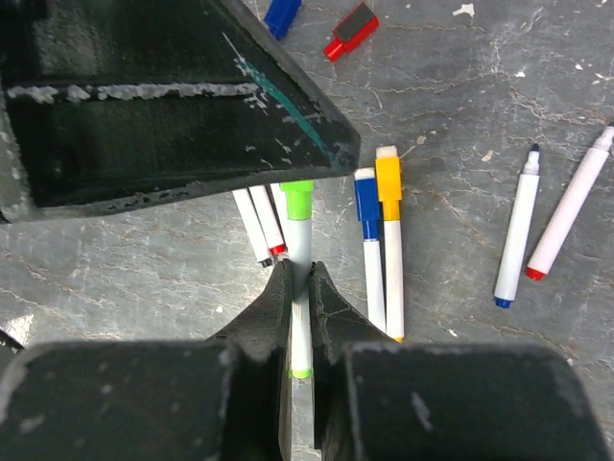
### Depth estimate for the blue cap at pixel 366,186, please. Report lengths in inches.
8.3

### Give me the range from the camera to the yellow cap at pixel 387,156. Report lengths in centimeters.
20.7

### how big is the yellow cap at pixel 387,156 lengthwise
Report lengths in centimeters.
4.0

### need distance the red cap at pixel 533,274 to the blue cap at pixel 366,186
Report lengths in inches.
3.9

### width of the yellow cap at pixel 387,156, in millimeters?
13

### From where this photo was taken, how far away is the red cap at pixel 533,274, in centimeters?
19.2

